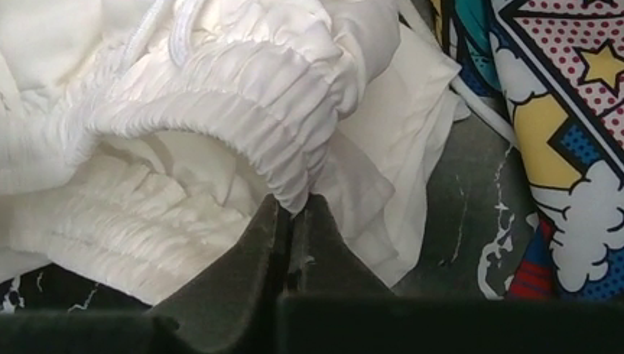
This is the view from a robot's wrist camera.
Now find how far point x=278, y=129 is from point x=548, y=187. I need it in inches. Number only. 5.1
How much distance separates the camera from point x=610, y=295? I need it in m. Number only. 0.222
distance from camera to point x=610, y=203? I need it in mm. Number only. 222
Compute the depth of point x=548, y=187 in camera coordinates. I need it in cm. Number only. 23.2
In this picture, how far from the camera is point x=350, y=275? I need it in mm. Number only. 94
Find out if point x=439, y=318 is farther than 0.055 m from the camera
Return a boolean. false
